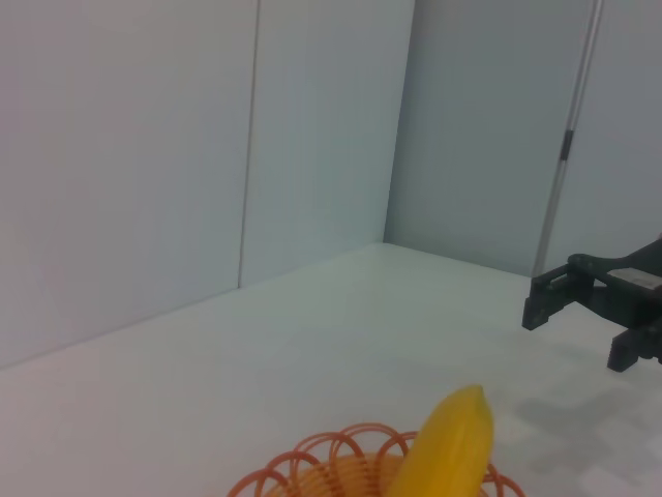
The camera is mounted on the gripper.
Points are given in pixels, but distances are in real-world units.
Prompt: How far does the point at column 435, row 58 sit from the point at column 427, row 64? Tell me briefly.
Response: Close to 1.6 centimeters.

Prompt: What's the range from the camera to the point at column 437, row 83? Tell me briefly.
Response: It's roughly 99.0 centimeters from the lens.

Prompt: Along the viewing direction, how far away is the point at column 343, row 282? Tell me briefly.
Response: It's roughly 79.5 centimeters from the lens.

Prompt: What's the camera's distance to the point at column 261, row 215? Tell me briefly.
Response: About 72.9 centimeters.

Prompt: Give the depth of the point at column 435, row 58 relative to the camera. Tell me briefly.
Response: Around 98.4 centimeters.

